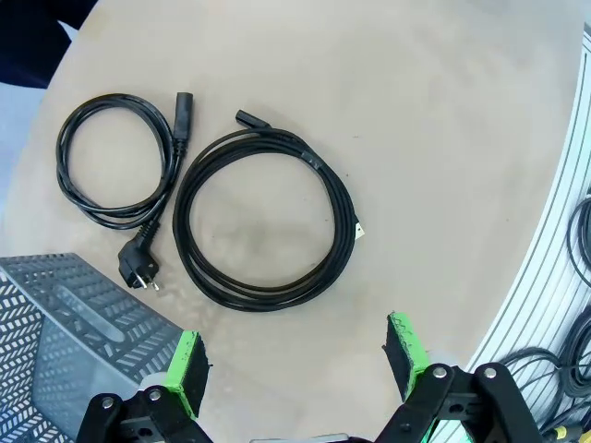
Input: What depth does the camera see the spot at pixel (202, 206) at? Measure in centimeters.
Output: 31.2 cm
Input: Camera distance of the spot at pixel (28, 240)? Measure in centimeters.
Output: 31.8 cm
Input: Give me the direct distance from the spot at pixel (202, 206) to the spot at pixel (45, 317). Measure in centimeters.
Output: 26.2 cm
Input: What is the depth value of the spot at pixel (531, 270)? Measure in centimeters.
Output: 46.5 cm
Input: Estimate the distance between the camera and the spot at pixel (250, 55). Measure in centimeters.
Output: 29.8 cm
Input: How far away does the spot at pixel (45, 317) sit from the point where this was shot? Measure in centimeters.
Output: 32.5 cm
